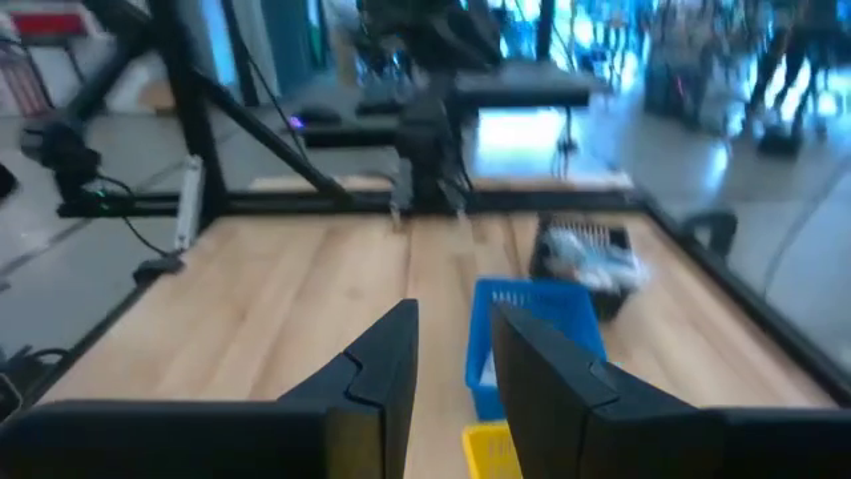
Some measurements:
Operator: What is the distance that the fingertips are from the blue bin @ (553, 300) in mm? Tell me briefly.
Robot: That's about 355 mm.
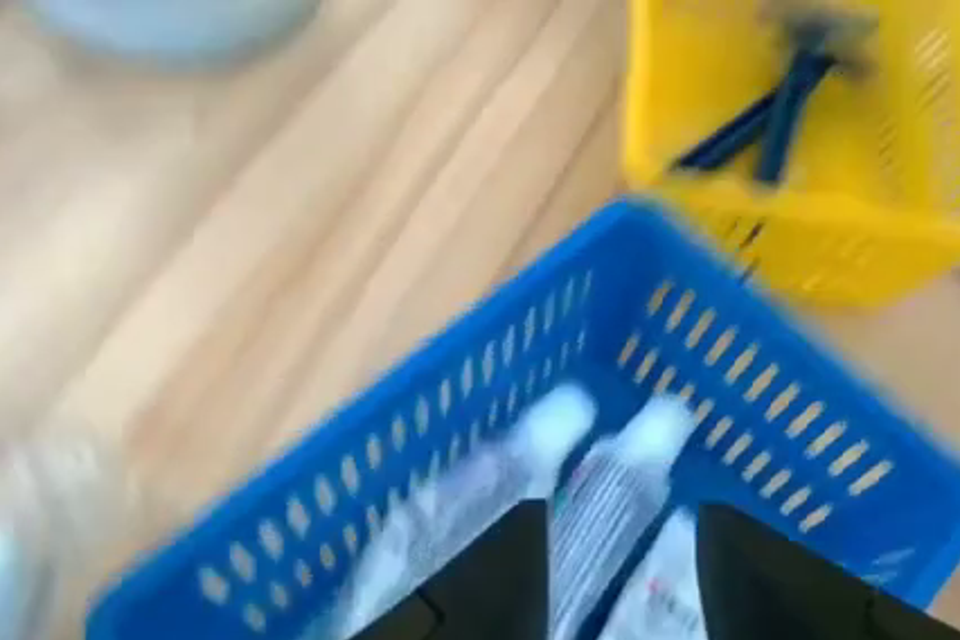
Operator: What is the distance that the fingertips are from the yellow bin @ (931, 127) in mm? Tell me briefly.
Robot: That's about 207 mm.
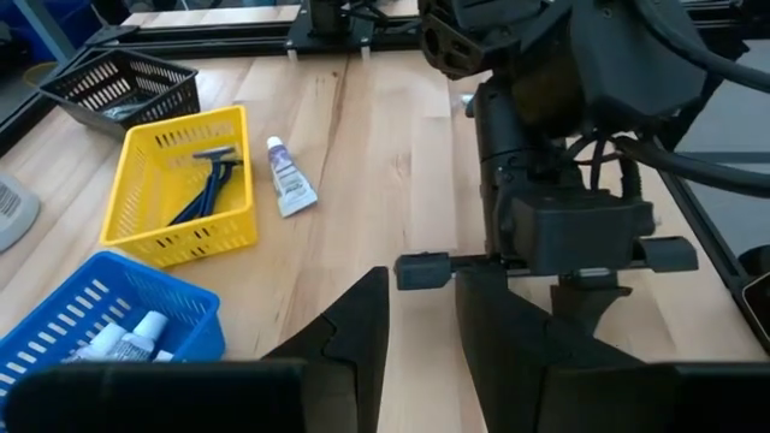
Operator: What is the distance that the fingertips are from the yellow bin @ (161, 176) in mm? Tell me briefly.
Robot: That's about 381 mm.
